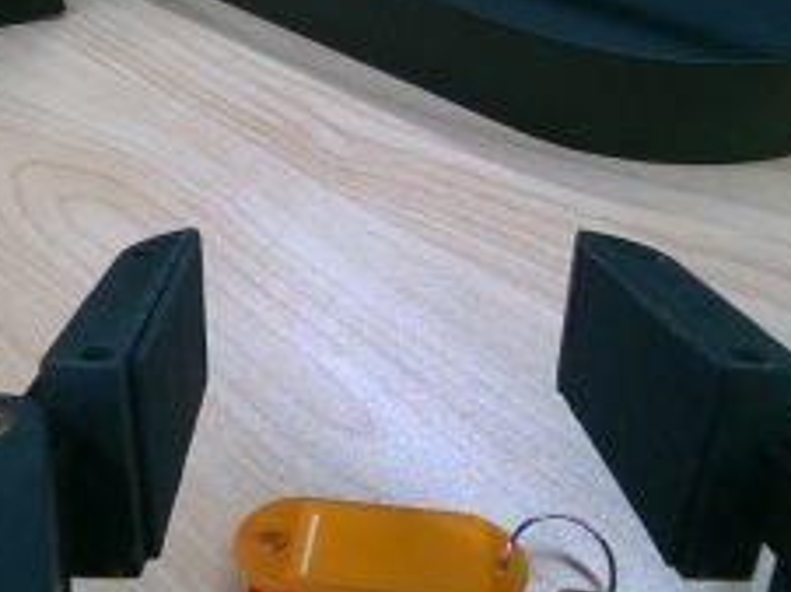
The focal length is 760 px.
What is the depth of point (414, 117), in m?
0.210
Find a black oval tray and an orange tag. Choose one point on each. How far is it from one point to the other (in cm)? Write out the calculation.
Black oval tray: pixel (673, 1), depth ≈ 23.7 cm
Orange tag: pixel (348, 555), depth ≈ 12.3 cm
Difference across the image ≈ 16.7 cm
Depth difference = 23.7 - 12.3 = 11.4 cm
Total distance = sqrt(difference across the image^2 + depth difference^2) = sqrt(16.7^2 + 11.4^2) = 20.2 cm
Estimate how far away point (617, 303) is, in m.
0.088
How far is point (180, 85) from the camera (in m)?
0.228
